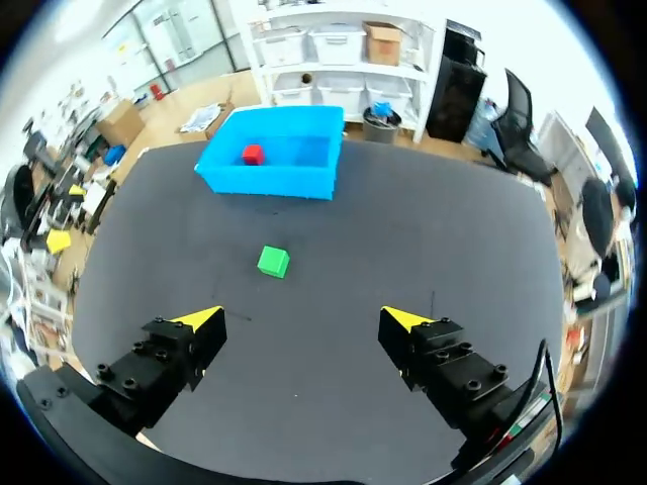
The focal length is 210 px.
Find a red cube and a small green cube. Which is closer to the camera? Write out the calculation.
Red cube: at (253, 154), depth ≈ 35.0 cm
Small green cube: at (273, 262), depth ≈ 25.9 cm
Depths: 25.9 < 35.0
Closer to the camera: small green cube
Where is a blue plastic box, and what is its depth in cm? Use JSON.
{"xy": [299, 136], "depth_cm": 39.5}
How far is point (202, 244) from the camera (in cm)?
31.5
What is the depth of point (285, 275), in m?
0.279
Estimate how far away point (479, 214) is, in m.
0.280
